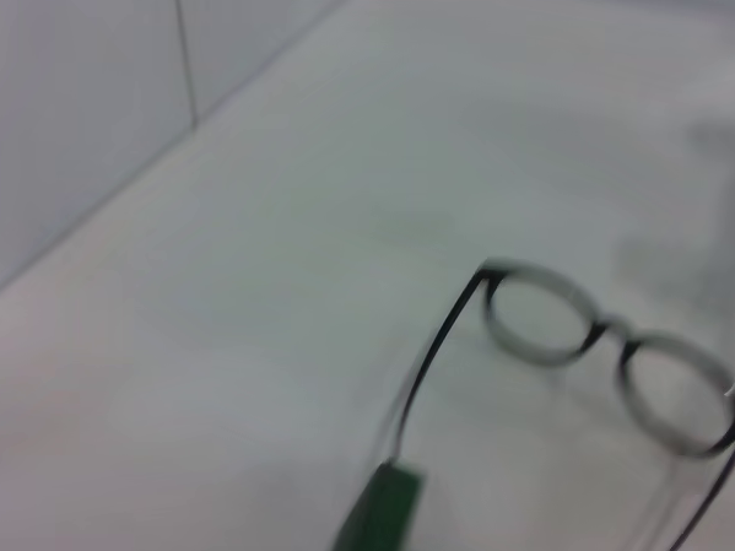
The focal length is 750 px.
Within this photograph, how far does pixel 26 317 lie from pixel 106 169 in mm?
108

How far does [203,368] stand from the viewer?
1.285 feet

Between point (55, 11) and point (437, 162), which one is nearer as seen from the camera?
point (55, 11)

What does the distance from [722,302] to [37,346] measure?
38.4 centimetres

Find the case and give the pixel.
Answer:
[376,524]

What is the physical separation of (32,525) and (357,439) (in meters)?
0.148

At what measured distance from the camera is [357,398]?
381 mm

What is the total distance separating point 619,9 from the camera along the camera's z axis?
710mm

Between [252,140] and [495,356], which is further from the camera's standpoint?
[252,140]

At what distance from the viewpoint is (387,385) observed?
388 millimetres

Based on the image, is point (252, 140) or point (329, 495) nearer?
point (329, 495)

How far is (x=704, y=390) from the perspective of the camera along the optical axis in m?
0.392

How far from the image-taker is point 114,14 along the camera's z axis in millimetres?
434

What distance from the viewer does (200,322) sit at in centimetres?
41.5

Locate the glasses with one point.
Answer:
(615,327)

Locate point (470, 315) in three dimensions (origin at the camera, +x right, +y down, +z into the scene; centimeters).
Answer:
(5.9, 2.3, 42.5)

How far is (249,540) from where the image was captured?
324mm

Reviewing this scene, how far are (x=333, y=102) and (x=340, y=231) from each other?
0.152 meters

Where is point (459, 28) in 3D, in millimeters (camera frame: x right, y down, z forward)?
(82, -221, 676)
